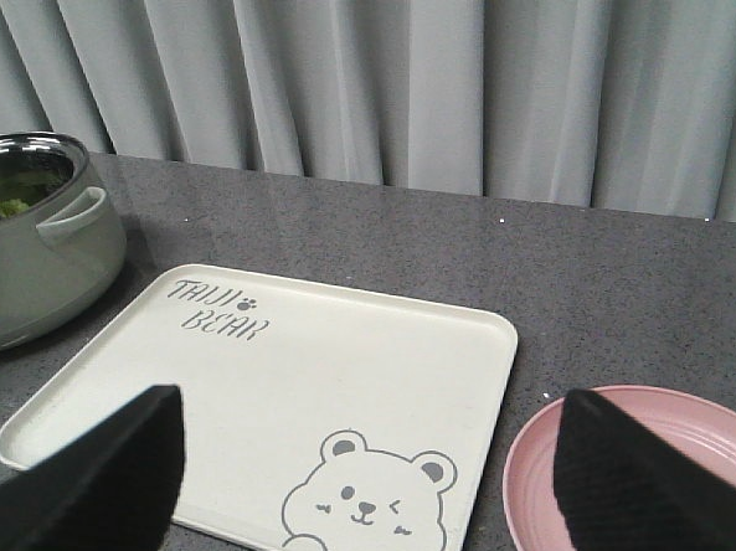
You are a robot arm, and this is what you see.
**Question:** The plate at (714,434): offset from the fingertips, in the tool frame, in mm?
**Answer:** Right by 235 millimetres, down by 182 millimetres and forward by 258 millimetres.

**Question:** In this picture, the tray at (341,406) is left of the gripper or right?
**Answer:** Left.

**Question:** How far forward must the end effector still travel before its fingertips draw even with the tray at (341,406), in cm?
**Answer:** 32.8 centimetres.

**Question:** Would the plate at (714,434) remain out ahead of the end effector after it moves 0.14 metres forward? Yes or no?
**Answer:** Yes.

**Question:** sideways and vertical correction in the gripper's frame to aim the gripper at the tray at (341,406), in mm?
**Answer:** Left by 24 millimetres and down by 204 millimetres.

